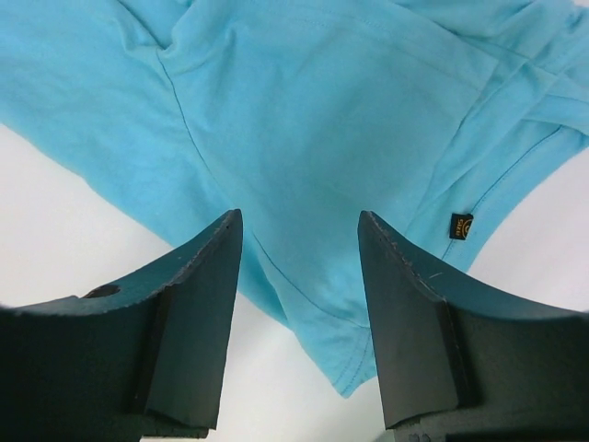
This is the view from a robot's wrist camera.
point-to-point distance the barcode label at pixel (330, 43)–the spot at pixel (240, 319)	Not in frame
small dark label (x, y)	(460, 226)
